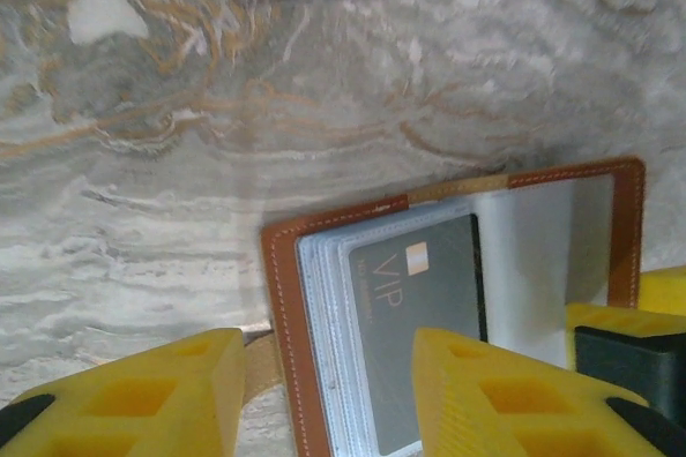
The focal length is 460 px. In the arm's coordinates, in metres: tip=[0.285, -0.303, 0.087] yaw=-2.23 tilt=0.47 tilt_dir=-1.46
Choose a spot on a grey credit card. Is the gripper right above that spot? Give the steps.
Grey credit card: pixel (417, 279)
Spot straight below the gripper: (260, 261)
Gap right in the picture ≈ 0.056 m
Gap up in the picture ≈ -0.011 m
Picture right, in the arm's axes = (cos(yaw), sin(yaw)) = (cos(-2.23), sin(-2.23)) = (-0.612, -0.790)
Picture up, in the arm's axes = (-sin(yaw), cos(yaw)) = (0.790, -0.612)
Move = gap right × picture right + gap up × picture up = 0.056 × (-0.612, -0.790) + (-0.011) × (0.790, -0.612) = (-0.043, -0.038) m
Target = tip + move = (0.285, -0.303) + (-0.043, -0.038) = (0.242, -0.341) m
Length of the move = √((-0.043)² + (-0.038)²) = 0.057 m
Lined up (within 0.02 m)? 0.057 ≥ 0.02, so no
